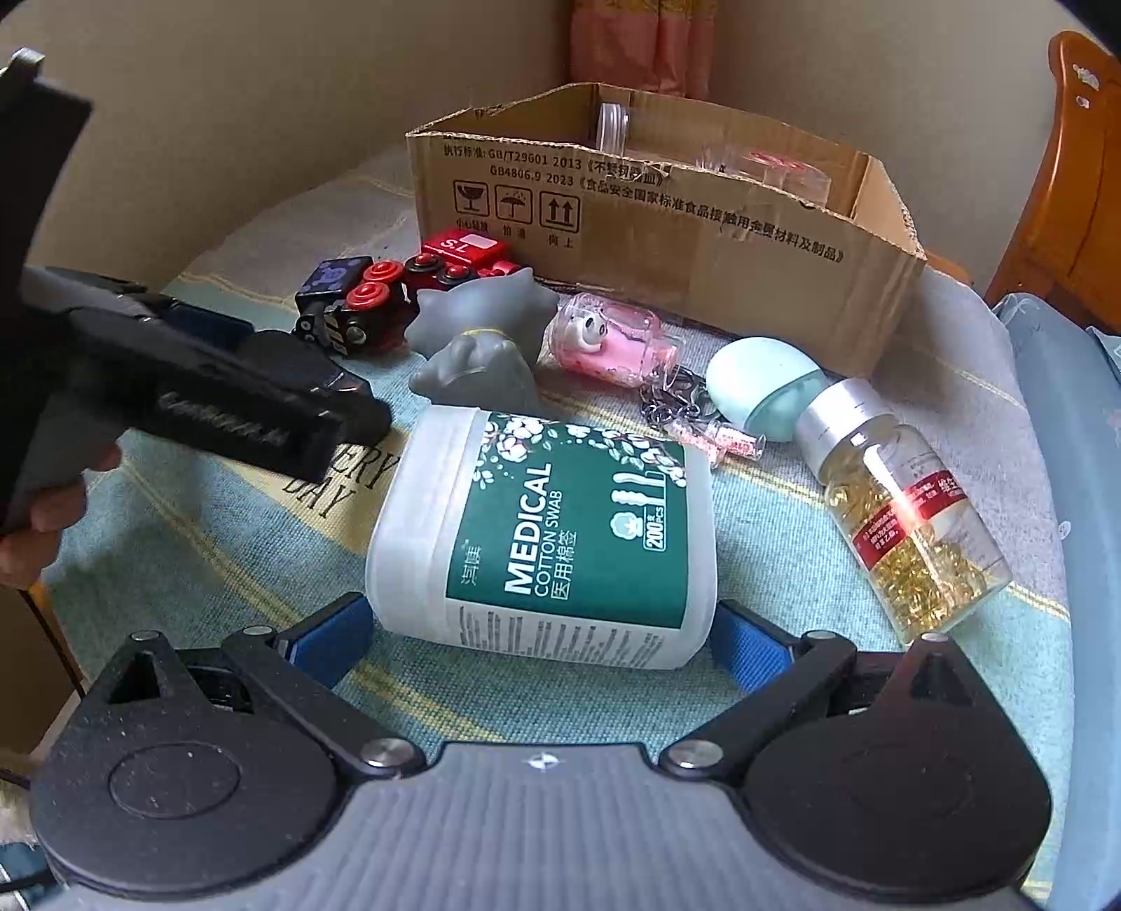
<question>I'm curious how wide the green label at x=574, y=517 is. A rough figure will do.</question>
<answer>0.05m</answer>
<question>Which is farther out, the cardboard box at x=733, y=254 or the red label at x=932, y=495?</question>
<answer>the cardboard box</answer>
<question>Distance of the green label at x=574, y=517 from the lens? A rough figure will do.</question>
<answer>0.12m</answer>
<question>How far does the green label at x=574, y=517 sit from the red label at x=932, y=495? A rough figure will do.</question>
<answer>0.11m</answer>
